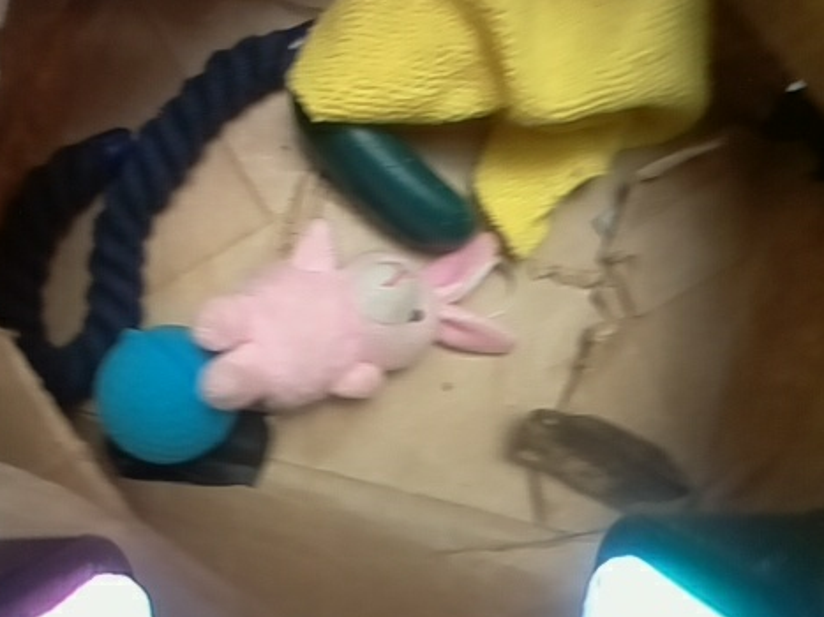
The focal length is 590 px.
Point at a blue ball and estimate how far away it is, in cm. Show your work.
Location: (163, 393)
Edges: (129, 329), (186, 460)
Span in pixels = √((186 − 129)² + (460 − 329)²) = 143 px
Actual span ≈ 4.3 cm
Depth = focal length × actual span / span in pixels = 590 × 4.3 / 143 = 17.7 cm
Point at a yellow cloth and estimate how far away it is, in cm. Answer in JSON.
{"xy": [549, 27], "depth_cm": 14.8}
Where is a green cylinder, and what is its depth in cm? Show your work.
Location: (390, 180)
Edges: (361, 208), (413, 149)
Span in pixels = √((413 − 361)² + (208 − 149)²) = 79 px
Actual span ≈ 2.4 cm
Depth = focal length × actual span / span in pixels = 590 × 2.4 / 79 = 17.9 cm
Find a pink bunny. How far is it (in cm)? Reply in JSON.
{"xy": [339, 325], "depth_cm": 16.9}
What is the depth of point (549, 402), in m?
0.207
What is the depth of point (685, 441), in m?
0.205
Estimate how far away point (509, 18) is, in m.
0.143
